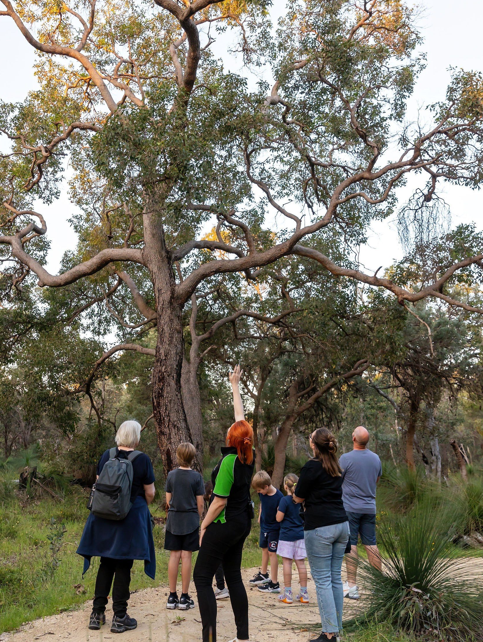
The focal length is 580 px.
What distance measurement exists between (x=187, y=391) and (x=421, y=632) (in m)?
9.77

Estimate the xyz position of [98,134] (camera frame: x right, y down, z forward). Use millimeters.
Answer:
(-2428, -3169, 9840)

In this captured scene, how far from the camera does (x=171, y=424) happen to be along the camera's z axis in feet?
35.8

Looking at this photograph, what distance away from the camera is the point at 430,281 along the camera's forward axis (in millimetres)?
12905

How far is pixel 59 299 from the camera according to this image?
1531 centimetres

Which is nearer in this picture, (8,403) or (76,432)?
(8,403)

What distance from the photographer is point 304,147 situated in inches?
494

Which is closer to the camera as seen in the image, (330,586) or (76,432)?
(330,586)

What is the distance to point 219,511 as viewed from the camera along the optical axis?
4.27 metres

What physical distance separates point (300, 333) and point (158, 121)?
6.43 metres

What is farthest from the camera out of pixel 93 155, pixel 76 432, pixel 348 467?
pixel 76 432

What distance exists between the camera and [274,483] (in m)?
18.6

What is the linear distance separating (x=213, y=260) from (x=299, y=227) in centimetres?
401

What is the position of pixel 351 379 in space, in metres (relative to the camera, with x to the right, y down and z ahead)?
(3.43, 1.84, 18.14)

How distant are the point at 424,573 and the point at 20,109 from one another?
45.9ft

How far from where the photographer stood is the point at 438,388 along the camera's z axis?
1707 centimetres

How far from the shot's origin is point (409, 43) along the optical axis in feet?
43.1

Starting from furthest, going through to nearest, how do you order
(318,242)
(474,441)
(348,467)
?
(474,441) → (318,242) → (348,467)

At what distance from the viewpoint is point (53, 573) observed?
22.1ft

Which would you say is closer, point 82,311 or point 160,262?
point 160,262

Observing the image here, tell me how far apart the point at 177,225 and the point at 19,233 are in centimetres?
369

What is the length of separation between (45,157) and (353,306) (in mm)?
8085

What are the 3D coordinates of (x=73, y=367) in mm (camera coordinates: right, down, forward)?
(-4529, 1266, 15695)
